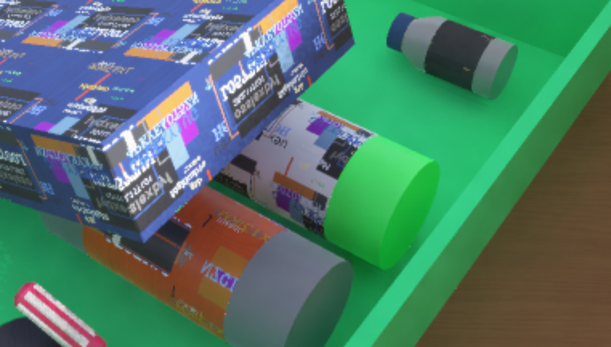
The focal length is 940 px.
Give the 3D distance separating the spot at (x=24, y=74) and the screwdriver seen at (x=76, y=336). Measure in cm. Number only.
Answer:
14.7
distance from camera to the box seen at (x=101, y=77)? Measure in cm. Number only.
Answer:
47.3
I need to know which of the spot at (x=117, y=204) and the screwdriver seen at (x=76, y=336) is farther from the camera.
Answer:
screwdriver seen at (x=76, y=336)
